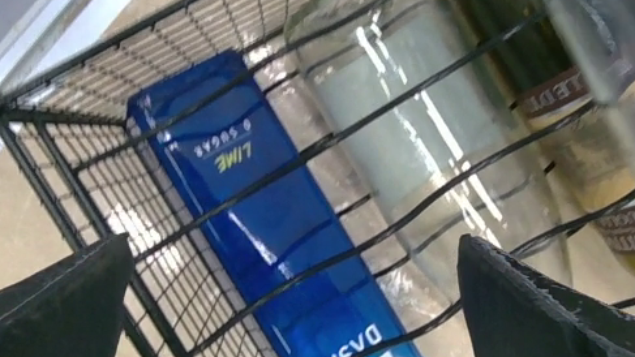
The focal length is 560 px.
**Question:** tool tip to the blue bottle at pixel [279, 232], distance please
Round it.
**Answer:** 4 inches in a straight line.

